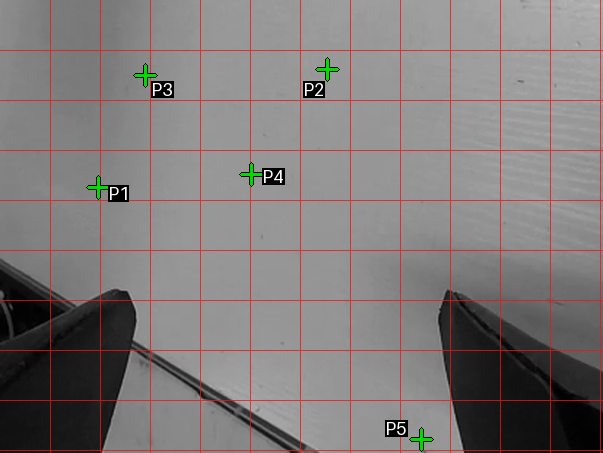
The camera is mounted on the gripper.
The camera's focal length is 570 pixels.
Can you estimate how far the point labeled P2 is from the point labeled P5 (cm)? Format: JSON {"result_cm": 20.5}
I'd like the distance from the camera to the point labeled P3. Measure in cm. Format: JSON {"result_cm": 37.9}
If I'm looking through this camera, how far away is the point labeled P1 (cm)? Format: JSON {"result_cm": 44.6}
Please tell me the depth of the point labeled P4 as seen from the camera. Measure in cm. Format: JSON {"result_cm": 34.2}
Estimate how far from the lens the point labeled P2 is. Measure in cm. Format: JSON {"result_cm": 29.2}
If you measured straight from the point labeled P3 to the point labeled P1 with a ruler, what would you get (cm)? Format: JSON {"result_cm": 11.1}
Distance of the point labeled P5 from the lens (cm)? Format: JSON {"result_cm": 31.3}
